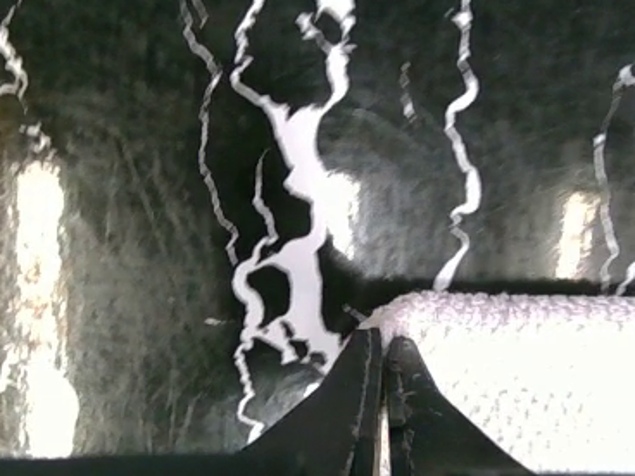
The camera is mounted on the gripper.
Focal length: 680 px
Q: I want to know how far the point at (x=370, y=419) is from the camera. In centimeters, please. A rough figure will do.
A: 9 centimetres
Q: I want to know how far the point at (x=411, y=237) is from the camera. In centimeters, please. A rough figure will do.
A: 16 centimetres
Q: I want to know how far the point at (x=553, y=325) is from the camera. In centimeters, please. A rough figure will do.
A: 16 centimetres
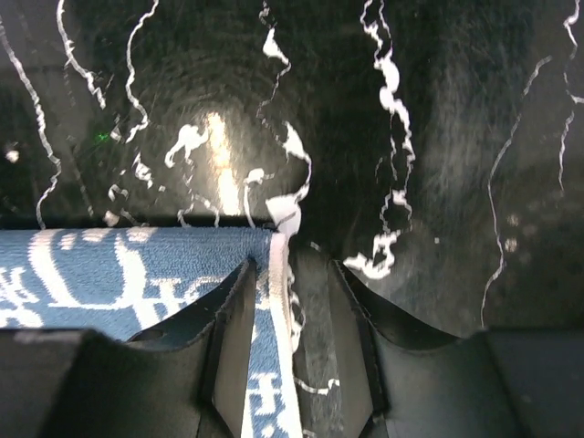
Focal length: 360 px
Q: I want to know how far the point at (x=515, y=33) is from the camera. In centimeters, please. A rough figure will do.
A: 11 centimetres
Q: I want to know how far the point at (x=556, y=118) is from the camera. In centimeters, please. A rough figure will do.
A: 12 centimetres
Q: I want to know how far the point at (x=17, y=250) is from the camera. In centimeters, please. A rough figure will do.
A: 15 centimetres
